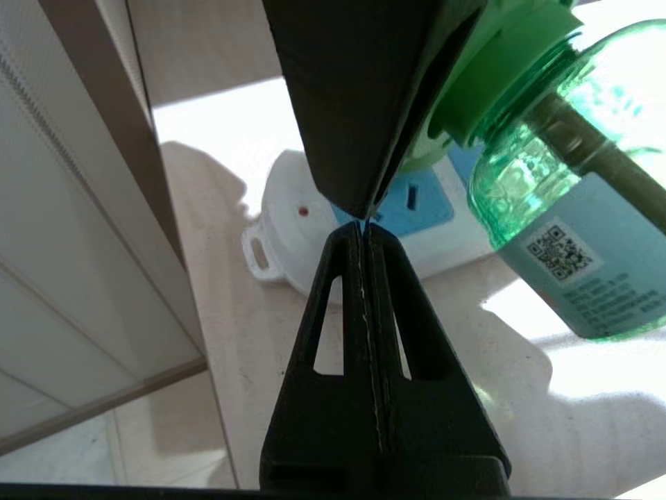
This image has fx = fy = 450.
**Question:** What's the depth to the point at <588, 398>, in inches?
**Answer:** The point at <588, 398> sits 5.4 inches from the camera.

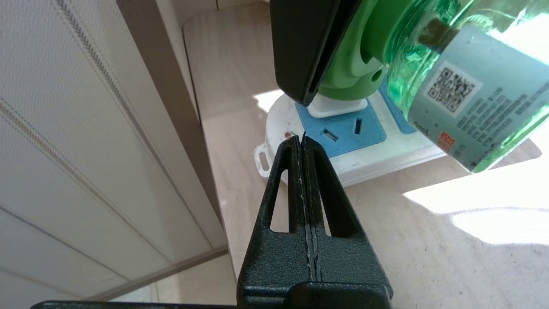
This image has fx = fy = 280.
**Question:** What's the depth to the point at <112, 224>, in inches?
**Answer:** The point at <112, 224> sits 22.4 inches from the camera.

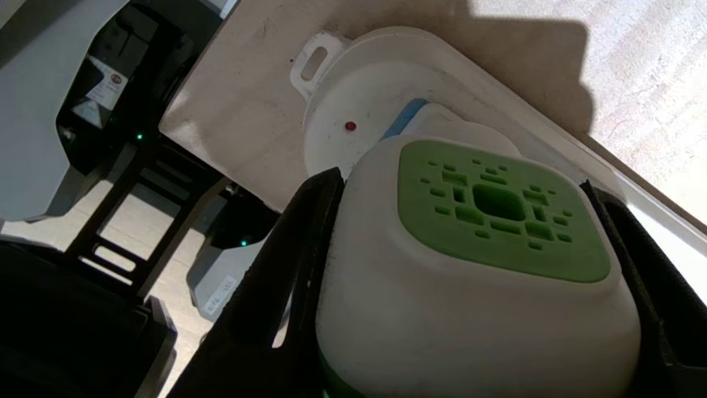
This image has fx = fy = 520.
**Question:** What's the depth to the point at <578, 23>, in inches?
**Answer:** The point at <578, 23> sits 6.0 inches from the camera.

